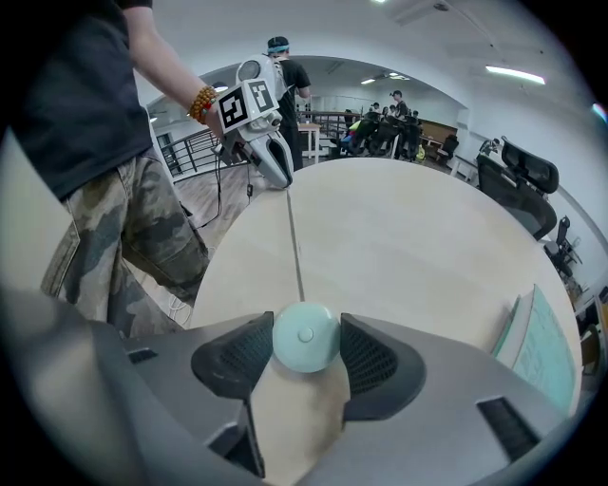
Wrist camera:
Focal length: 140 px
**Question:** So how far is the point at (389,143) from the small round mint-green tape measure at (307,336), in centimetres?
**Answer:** Around 316.2 centimetres.

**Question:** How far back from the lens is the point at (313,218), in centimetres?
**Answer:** The depth is 21.0 centimetres.

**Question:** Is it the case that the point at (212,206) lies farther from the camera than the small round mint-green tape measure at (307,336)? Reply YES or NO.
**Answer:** YES

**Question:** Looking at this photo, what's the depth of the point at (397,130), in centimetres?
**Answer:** I'd say 179.0 centimetres.

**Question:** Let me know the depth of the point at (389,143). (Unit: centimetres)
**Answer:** That's 210.3 centimetres.

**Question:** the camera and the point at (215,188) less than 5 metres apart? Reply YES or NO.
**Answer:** YES

